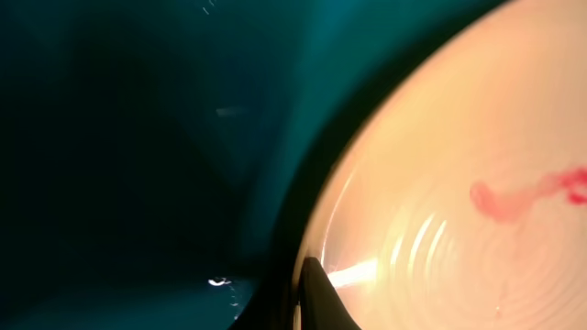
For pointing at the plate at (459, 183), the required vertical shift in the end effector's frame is up.
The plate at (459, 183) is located 2.4 in from the end effector's fingertips.
